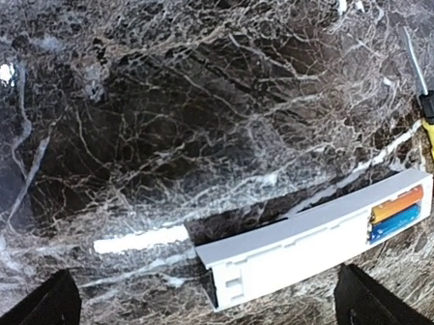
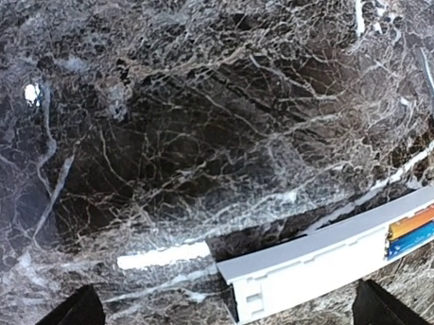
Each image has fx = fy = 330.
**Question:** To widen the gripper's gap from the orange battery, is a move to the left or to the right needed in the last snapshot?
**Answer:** left

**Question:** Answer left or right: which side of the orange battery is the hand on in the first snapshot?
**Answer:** left

